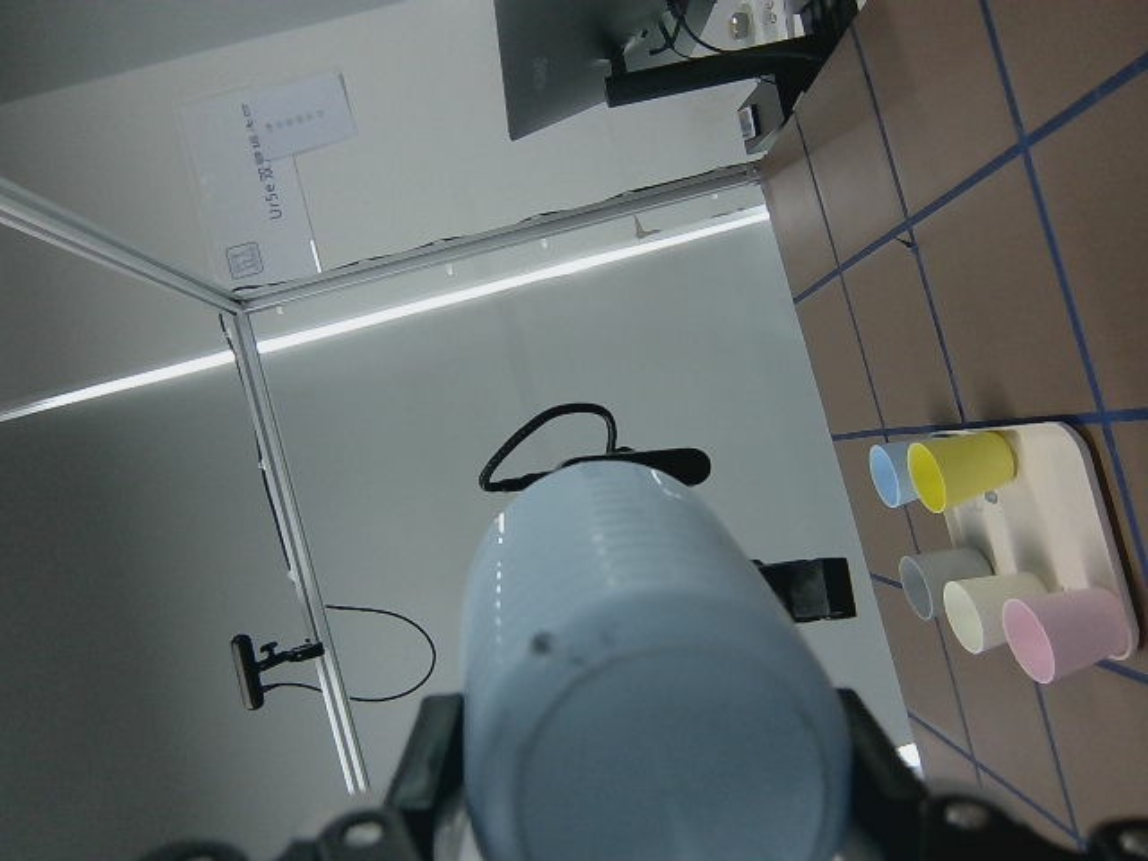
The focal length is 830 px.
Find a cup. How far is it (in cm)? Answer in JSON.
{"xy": [955, 467], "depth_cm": 84.8}
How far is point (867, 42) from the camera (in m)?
0.921
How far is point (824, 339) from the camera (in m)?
1.317
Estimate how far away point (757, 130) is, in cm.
135.9
